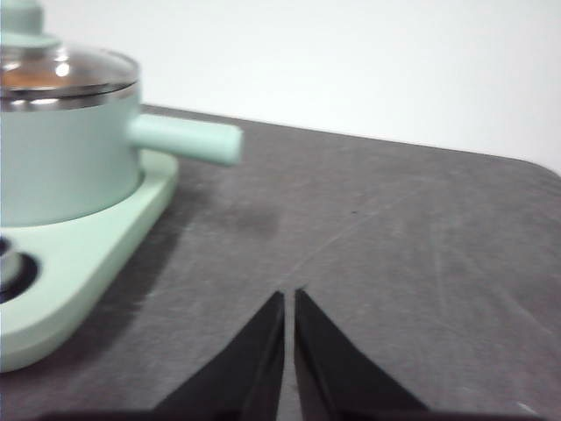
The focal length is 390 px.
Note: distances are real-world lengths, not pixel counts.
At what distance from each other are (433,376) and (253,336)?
234mm

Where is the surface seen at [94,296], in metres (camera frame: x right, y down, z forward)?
(-0.120, 0.055, 0.247)

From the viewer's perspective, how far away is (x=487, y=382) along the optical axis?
280 millimetres

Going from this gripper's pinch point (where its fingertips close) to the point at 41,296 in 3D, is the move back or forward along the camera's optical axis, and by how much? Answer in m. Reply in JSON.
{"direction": "forward", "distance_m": 0.095}

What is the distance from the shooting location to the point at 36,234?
0.264m

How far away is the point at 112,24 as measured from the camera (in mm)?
668

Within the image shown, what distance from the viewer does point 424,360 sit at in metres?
0.290

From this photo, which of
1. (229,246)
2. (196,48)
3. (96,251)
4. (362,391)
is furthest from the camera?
(196,48)

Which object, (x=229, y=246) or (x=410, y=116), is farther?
(x=410, y=116)

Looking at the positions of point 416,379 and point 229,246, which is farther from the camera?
point 229,246

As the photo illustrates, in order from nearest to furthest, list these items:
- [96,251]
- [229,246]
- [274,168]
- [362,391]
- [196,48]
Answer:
[362,391]
[96,251]
[229,246]
[274,168]
[196,48]

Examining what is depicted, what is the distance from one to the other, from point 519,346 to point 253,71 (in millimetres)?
567

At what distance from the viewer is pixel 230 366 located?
7.9cm

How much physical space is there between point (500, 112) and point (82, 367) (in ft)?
2.322

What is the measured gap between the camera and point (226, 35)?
26.24 inches

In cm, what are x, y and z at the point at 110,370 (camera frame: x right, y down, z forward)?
(-11.0, 10.0, 24.6)

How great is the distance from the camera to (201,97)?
0.716m

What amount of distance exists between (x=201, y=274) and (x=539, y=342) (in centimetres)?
28.3

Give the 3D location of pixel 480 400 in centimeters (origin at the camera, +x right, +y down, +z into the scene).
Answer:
(13.0, 12.8, 26.7)

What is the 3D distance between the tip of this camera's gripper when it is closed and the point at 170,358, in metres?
0.172

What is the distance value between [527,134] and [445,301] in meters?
0.491

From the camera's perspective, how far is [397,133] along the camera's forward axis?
719 mm

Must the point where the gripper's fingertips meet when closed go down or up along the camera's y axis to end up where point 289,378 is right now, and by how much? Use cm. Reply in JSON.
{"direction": "down", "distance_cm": 8.2}

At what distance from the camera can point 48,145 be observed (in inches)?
9.90

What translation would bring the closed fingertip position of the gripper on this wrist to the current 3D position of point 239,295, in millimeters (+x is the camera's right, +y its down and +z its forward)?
(-40, 40, 197)

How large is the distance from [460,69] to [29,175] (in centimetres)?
64.0

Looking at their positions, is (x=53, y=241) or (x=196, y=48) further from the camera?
(x=196, y=48)
